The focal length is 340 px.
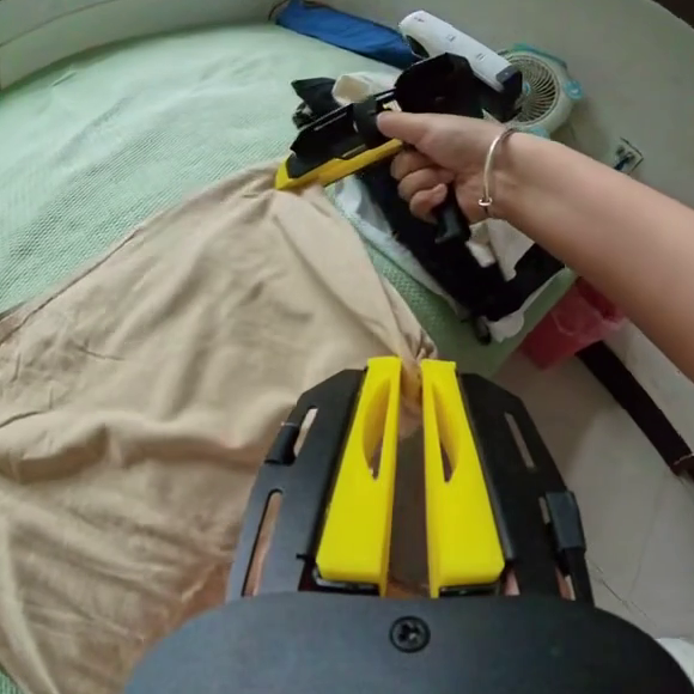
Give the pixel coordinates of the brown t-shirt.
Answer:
(125, 395)

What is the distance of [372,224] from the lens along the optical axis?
1.325 feet

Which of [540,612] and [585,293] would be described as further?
[585,293]

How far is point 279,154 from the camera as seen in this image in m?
0.485

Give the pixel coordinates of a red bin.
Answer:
[568,330]

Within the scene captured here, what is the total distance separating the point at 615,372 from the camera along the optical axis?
41.87 inches

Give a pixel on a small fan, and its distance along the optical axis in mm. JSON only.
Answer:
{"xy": [543, 90], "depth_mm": 712}

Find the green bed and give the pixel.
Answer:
(75, 133)

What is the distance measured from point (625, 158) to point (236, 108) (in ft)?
3.527

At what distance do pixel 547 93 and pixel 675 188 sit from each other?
48.7 centimetres

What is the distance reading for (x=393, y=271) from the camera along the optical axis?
387 mm

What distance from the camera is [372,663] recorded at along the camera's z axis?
3.8cm

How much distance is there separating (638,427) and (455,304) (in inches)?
54.26

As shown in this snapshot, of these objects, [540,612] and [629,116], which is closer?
[540,612]

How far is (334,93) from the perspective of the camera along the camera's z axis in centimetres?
34.1

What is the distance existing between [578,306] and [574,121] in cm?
62.6

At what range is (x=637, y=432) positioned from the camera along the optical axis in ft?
3.438

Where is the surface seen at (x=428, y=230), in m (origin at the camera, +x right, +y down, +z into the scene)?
(0.083, -0.125, 0.338)

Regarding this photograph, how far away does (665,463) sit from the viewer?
3.294ft

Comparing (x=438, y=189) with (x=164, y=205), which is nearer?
(x=438, y=189)

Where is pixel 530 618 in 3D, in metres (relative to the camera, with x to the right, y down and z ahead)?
(0.029, 0.046, 0.039)
